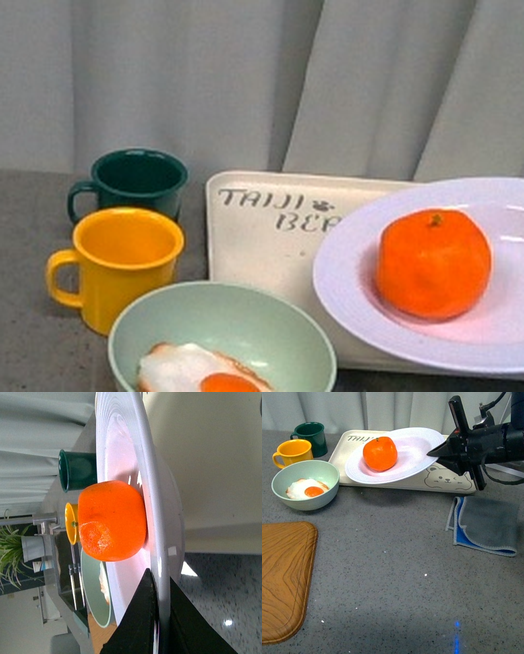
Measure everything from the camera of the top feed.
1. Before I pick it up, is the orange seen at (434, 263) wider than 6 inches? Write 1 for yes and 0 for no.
0
